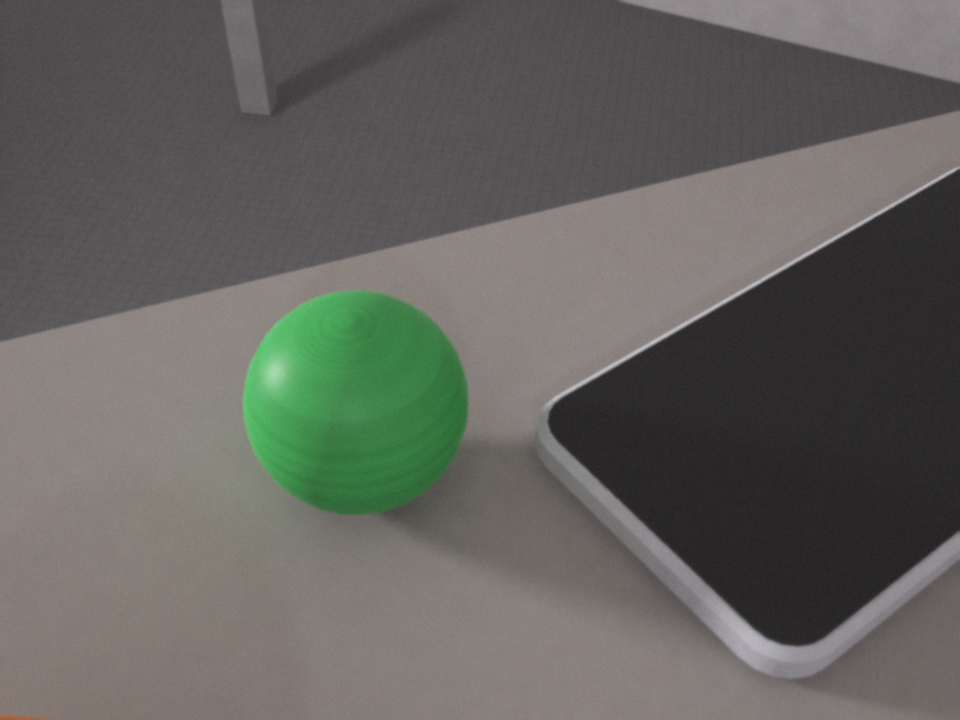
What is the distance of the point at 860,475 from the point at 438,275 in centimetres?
10.2

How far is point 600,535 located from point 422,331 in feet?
0.165

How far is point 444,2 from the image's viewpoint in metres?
2.499

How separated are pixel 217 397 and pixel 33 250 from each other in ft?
5.981

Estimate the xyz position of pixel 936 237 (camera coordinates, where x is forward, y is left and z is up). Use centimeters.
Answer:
(24.9, -10.2, 2.7)

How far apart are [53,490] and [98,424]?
1.7 centimetres

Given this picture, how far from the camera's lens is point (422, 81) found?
7.436ft

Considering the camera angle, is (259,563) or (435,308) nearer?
(259,563)

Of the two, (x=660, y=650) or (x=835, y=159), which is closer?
(x=660, y=650)

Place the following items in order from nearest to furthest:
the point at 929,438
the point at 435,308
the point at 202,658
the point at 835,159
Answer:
1. the point at 202,658
2. the point at 929,438
3. the point at 435,308
4. the point at 835,159

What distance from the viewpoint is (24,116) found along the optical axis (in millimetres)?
2185

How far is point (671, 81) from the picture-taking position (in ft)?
7.418

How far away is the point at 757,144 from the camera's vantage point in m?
2.103

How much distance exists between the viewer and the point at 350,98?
2.224m

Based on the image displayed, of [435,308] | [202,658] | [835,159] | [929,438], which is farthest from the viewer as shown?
[835,159]

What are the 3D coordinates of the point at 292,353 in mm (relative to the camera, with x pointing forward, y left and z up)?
(183, 31, 1)

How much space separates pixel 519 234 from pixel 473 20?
2.292 meters

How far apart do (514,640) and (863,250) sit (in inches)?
4.78

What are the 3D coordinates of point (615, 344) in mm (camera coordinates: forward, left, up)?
(237, -29, 3)

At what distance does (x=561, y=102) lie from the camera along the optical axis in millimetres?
2209

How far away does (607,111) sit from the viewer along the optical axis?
2185 mm

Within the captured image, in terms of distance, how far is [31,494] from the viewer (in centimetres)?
21.0
